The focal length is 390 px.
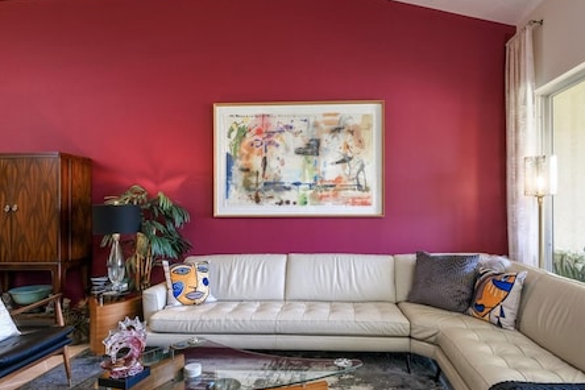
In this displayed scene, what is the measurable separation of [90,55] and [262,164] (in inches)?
82.9

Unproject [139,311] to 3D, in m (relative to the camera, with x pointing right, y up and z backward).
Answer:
(-1.35, -1.04, -3.54)

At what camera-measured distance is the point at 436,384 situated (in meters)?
2.64

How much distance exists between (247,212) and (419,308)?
6.16ft

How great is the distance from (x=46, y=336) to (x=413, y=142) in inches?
132

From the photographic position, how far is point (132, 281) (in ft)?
12.4

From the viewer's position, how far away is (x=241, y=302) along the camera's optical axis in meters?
3.46

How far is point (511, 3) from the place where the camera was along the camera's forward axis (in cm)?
343

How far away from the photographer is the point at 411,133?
12.6 feet

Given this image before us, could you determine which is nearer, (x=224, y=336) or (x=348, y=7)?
(x=224, y=336)

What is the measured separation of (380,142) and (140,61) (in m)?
2.57

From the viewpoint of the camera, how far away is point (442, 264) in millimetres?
3135

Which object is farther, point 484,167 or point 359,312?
point 484,167

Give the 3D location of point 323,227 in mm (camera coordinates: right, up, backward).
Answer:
(319, -328, -3916)

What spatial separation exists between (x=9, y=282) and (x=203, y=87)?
275cm

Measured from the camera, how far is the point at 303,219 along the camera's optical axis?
12.9 ft

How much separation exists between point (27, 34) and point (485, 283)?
16.3ft

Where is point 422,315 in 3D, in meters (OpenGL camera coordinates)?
(0.97, -0.90, -2.86)

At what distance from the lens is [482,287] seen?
2.78 m

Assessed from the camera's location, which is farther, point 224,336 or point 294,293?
point 294,293

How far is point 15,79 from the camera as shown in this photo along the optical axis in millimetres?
4278
